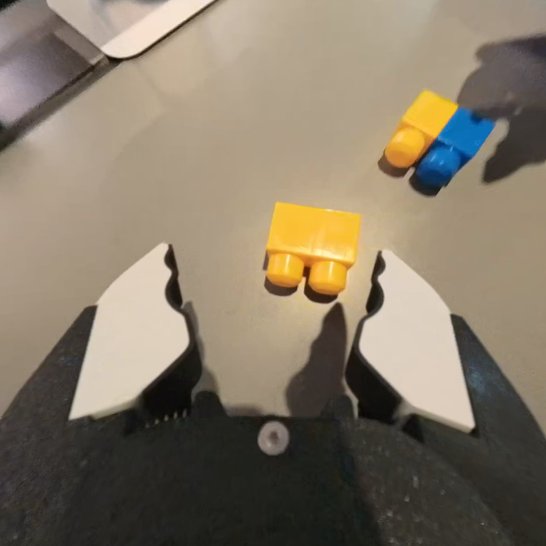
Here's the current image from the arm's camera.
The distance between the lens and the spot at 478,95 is 24.1 cm.
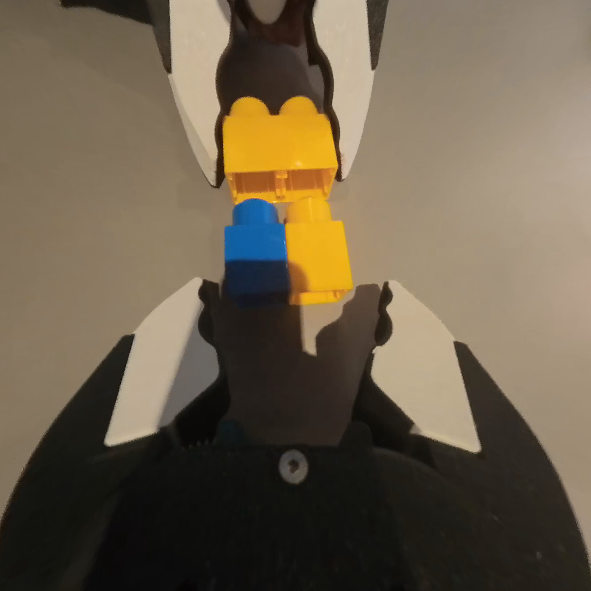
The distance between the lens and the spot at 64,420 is 6.0 cm.
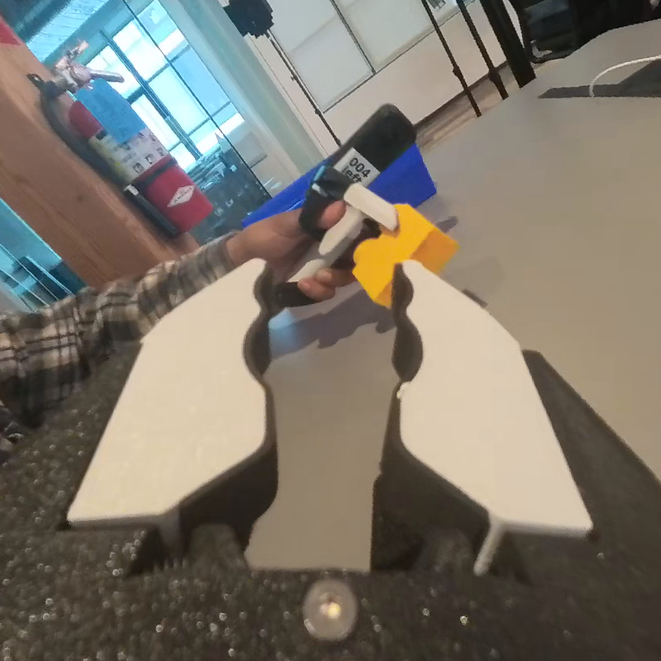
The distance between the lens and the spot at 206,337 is 9.5 cm.
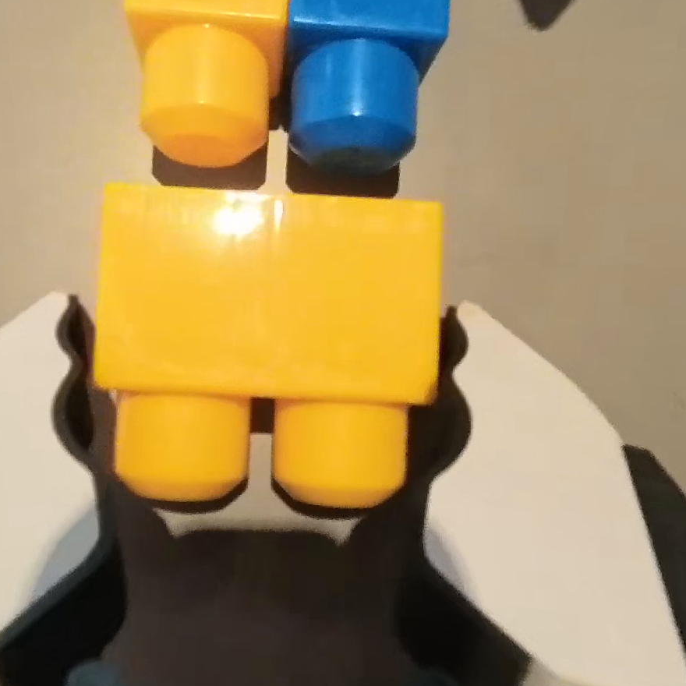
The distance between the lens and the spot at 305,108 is 12.7 cm.
